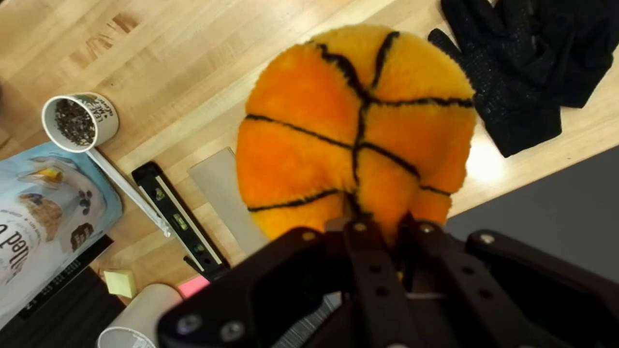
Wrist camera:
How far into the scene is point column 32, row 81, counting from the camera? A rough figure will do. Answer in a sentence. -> I'd say 52 centimetres.
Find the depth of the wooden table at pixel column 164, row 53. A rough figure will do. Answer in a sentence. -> I'd say 49 centimetres.
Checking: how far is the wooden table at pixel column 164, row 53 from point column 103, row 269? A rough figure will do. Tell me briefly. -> Somewhere around 41 centimetres.
